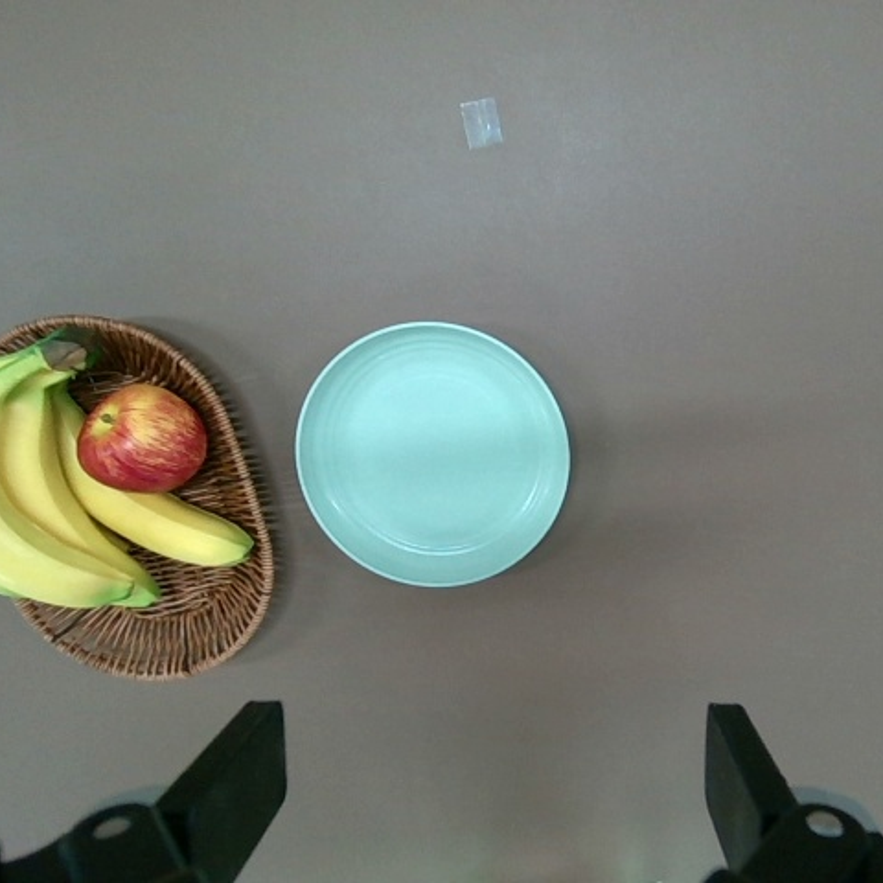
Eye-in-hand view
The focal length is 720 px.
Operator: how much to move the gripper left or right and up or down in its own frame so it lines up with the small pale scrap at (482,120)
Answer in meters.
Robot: Left 0.031 meters; up 0.258 meters
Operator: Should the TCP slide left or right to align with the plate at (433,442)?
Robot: Left
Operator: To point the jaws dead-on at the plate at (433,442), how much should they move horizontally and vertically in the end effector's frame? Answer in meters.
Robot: Left 0.072 meters; up 0.035 meters
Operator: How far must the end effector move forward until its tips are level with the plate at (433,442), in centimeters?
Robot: 37.4 centimeters
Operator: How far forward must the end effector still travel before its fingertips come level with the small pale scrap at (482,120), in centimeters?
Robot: 34.5 centimeters
